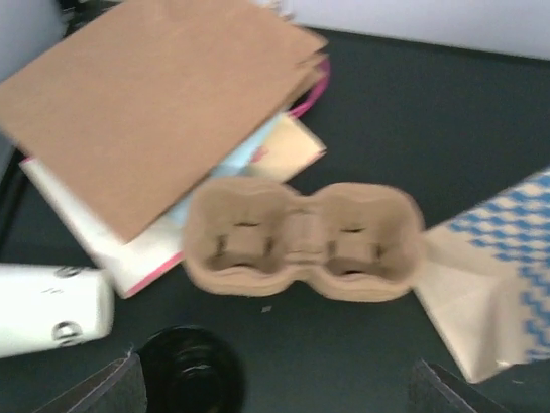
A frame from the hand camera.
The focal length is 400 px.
In a horizontally flipped print of this photo, which half, left or right, should you tell a friend to check for the part of the brown paper bag near (142, 100)?

right

To move the white cup to the centre of the picture, should it be slid right or left?

right

